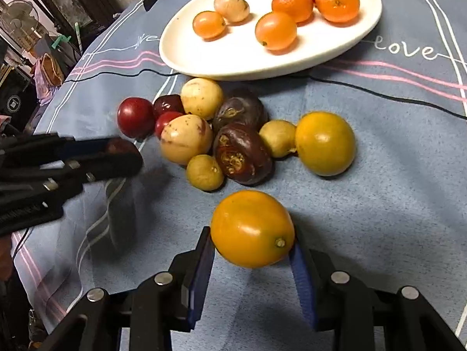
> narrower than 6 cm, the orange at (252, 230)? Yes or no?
yes
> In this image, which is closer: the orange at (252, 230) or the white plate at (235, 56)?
the orange
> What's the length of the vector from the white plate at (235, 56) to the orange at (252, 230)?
about 19.3 cm
